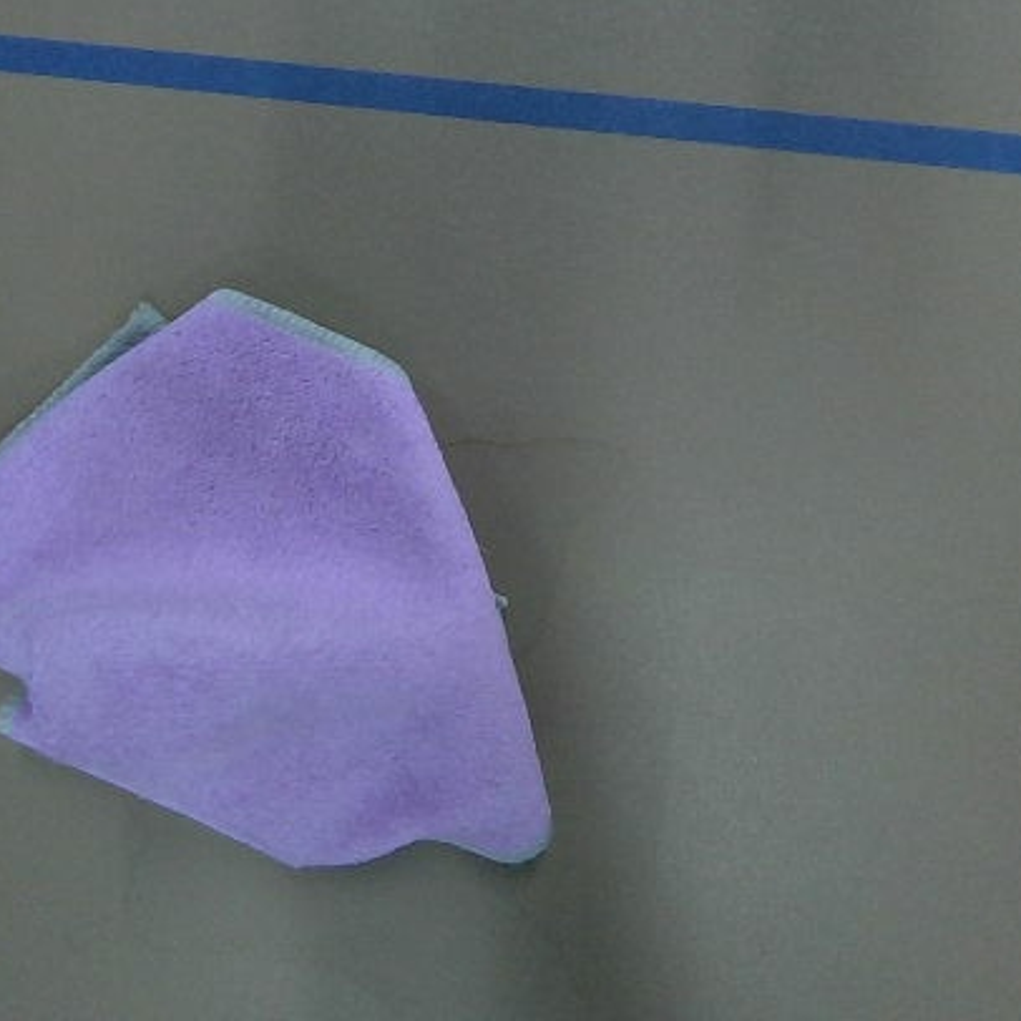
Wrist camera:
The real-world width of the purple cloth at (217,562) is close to 0.142 m.
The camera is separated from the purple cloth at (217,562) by 0.306 m.
